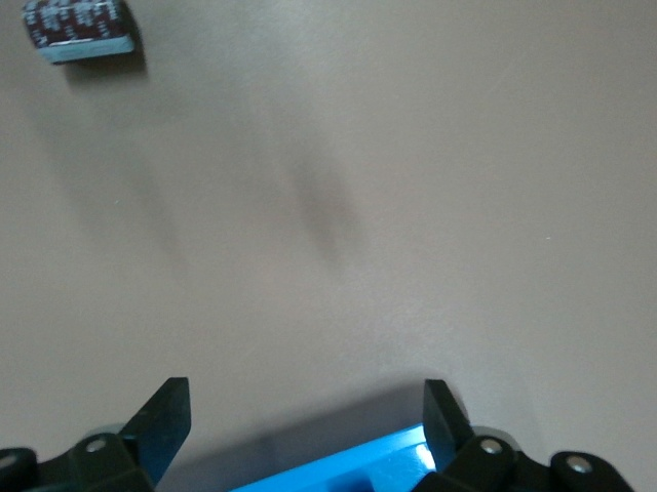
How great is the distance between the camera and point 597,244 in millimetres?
265

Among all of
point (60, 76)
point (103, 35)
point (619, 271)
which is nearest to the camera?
point (103, 35)

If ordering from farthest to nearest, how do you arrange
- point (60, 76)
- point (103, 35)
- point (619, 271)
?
point (619, 271), point (60, 76), point (103, 35)

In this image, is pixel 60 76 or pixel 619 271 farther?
pixel 619 271

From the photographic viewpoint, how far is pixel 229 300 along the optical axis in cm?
25.3

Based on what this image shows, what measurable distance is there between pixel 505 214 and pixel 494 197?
0.046 ft

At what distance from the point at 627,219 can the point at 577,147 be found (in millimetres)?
62

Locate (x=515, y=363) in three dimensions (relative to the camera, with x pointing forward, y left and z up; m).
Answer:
(0.272, -0.127, -0.078)

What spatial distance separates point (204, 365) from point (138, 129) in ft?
0.500

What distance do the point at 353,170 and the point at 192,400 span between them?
18.2 cm

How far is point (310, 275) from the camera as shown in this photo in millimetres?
255

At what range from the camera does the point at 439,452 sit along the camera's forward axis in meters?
0.125

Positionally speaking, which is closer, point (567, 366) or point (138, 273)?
point (138, 273)

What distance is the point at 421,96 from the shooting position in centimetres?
24.5

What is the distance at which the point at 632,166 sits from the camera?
260 mm

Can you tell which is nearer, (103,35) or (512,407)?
(103,35)

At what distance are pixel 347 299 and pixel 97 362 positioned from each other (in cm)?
16.5

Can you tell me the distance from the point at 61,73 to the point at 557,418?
392mm

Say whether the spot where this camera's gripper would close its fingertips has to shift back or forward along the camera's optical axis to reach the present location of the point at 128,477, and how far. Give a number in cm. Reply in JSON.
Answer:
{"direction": "back", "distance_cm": 7.9}

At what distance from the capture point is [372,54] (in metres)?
0.240

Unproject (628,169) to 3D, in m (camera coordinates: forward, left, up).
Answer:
(0.260, -0.196, 0.053)

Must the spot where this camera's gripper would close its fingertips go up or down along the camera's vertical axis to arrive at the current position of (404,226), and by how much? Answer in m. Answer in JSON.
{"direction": "up", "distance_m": 0.078}

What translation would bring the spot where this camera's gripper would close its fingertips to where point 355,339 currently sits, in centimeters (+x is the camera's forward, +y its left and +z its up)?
(9.8, -2.6, 0.3)

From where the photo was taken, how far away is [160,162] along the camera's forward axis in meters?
0.239

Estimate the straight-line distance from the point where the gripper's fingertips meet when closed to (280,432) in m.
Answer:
0.122

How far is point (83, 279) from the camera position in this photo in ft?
0.805

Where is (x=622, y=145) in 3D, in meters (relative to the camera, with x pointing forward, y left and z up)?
(0.258, -0.190, 0.069)
